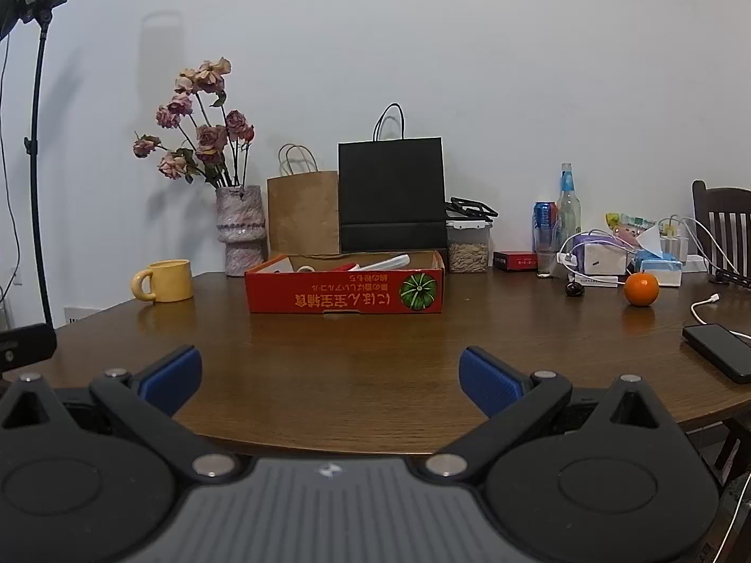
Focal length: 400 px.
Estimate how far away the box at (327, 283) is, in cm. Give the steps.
Actual size ~ 32.6 cm
Opposite edges: (246, 285), (443, 281)
Size in the image = sqrt((443 - 246)**2 + (285 - 281)**2) = 197 px
Distance from the camera = focal length * actual size / size in the image = 400 * 32.6 / 197 = 66.2 cm
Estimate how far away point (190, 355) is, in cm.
11.9
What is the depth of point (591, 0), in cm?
80.9
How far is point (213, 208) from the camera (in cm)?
116.7
